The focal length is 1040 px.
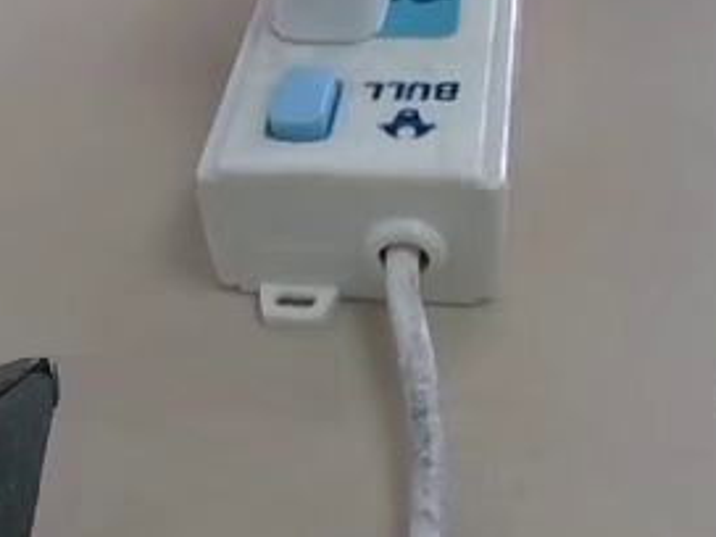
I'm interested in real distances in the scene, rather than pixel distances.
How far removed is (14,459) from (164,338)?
0.117m

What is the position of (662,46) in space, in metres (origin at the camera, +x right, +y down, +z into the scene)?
(0.073, -0.054, 0.259)

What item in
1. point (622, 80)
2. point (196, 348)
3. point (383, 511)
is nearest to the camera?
point (383, 511)

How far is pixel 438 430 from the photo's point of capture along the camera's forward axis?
0.581 feet

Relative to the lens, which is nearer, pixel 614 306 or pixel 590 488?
pixel 590 488

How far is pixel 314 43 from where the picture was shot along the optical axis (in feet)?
0.704

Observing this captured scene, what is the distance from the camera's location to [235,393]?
0.636 feet

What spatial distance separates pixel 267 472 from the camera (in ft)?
0.593

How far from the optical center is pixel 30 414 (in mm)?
93

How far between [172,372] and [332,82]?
6.3 centimetres

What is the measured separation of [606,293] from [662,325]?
0.012 m

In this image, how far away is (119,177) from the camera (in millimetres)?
242

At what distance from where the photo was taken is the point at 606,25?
0.267 meters

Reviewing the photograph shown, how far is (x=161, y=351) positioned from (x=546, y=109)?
107 millimetres

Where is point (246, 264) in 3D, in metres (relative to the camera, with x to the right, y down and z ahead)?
(-0.022, -0.001, 0.204)

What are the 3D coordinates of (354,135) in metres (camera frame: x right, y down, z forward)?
(-0.001, -0.024, 0.192)

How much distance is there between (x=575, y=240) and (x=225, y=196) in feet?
0.239

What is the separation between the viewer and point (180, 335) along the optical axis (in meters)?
0.205

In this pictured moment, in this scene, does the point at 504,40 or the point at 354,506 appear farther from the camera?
the point at 504,40

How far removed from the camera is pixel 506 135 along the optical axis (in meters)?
0.191

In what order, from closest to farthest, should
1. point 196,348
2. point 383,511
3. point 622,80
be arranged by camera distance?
point 383,511
point 196,348
point 622,80

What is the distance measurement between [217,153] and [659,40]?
0.124 metres
